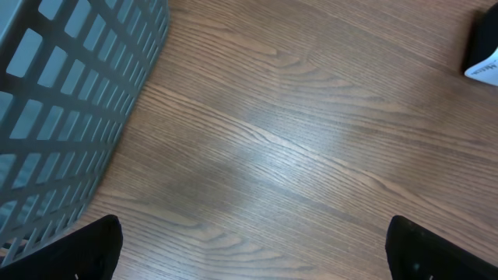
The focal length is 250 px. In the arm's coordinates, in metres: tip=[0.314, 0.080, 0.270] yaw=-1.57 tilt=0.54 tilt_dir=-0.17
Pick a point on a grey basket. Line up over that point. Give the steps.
Grey basket: at (82, 45)
Spot straight below the gripper: (229, 178)
Gap right in the image ≈ -0.111 m
Gap up in the image ≈ 0.106 m
Image right, in the arm's axes = (cos(yaw), sin(yaw)) = (cos(-1.57), sin(-1.57)) = (0.001, -1.000)
Image up, in the arm's axes = (-sin(yaw), cos(yaw)) = (1.000, 0.001)
Move = gap right × image right + gap up × image up = -0.111 × (0.001, -1.000) + 0.106 × (1.000, 0.001) = (0.106, 0.111) m
New position = tip + move = (0.314, 0.080) + (0.106, 0.111) = (0.420, 0.191) m
Distance to move = √(0.106² + 0.111²) = 0.153 m
Lined up already (within 0.02 m)? 0.153 ≥ 0.02, so no
